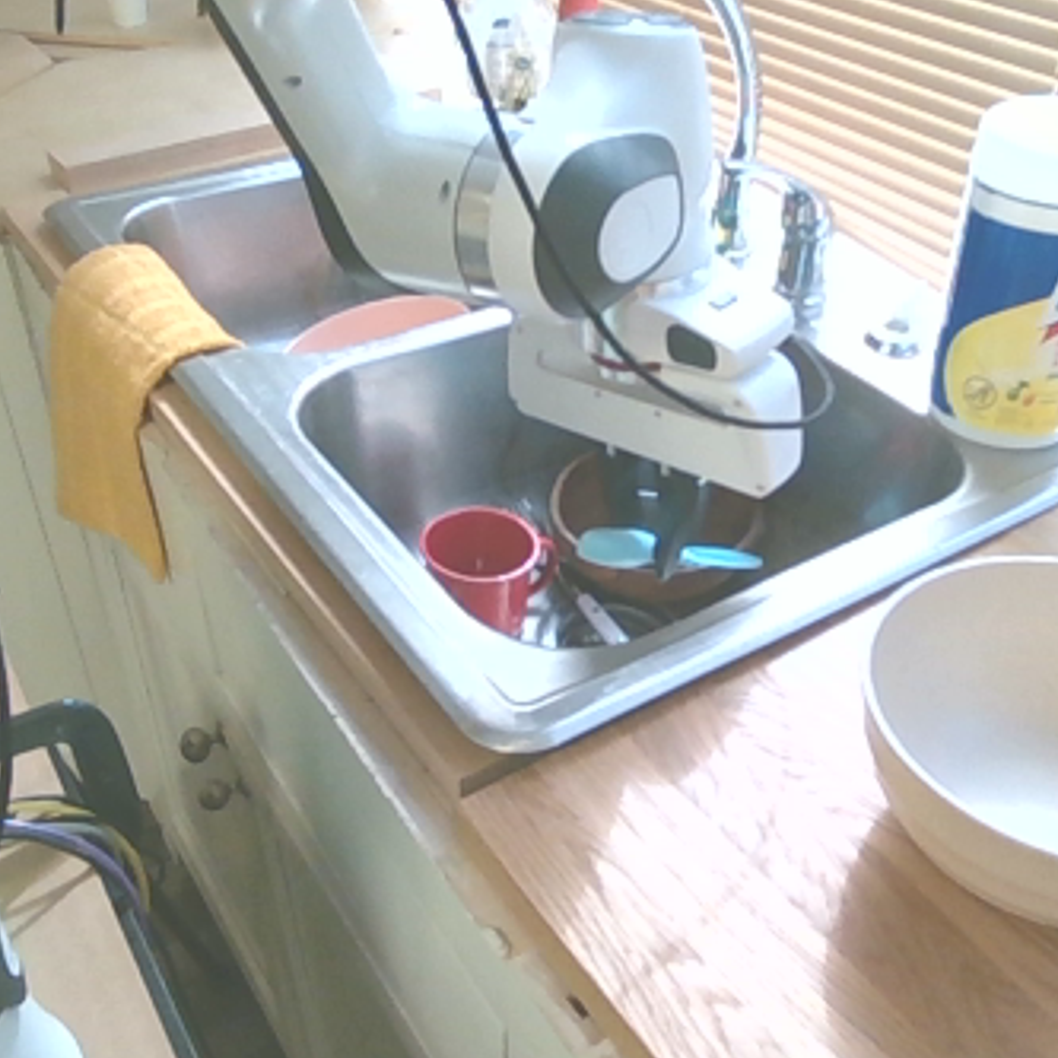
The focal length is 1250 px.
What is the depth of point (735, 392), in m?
0.67
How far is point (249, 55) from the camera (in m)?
0.55
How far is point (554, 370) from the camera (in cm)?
77.2
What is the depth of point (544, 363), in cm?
77.8
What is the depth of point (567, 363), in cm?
76.4
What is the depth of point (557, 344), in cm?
75.7
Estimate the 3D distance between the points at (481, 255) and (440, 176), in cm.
4.4
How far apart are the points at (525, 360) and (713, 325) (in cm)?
15.7
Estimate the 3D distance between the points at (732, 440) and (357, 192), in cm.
24.4
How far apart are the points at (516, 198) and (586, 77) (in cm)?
7.8
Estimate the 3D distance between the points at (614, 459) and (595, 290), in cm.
21.0
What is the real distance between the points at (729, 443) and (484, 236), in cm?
20.0
